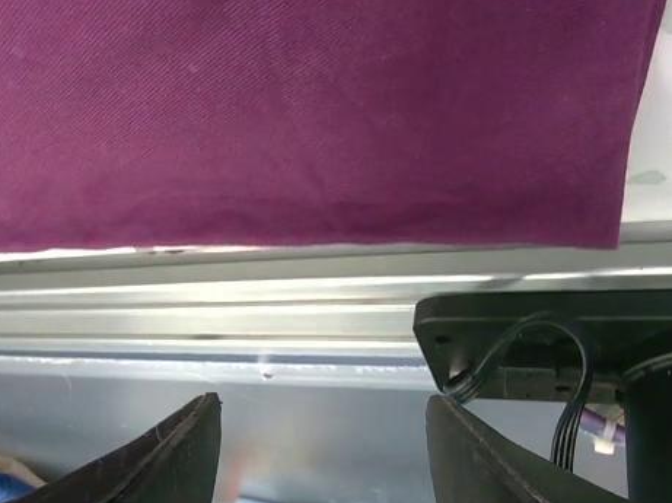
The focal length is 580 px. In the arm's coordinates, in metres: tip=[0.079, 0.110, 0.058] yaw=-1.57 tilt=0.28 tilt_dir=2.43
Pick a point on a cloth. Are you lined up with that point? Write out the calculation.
Cloth: pixel (35, 110)
Going straight down, the gripper lands at: (354, 242)
Error right in the image ≈ -0.084 m
Error up in the image ≈ 0.038 m
Image right, in the arm's axes = (cos(yaw), sin(yaw)) = (cos(-1.57), sin(-1.57)) = (0.001, -1.000)
Image up, in the arm's axes = (-sin(yaw), cos(yaw)) = (1.000, 0.001)
Move = error right · image right + error up · image up = -0.084 · (0.001, -1.000) + 0.038 · (1.000, 0.001) = (0.038, 0.084) m
Goal = tip + move = (0.079, 0.110) + (0.038, 0.084) = (0.117, 0.194) m
Distance to move = √(0.038² + 0.084²) = 0.092 m
Lined up (within 0.02 m)? 0.092 ≥ 0.02, so no
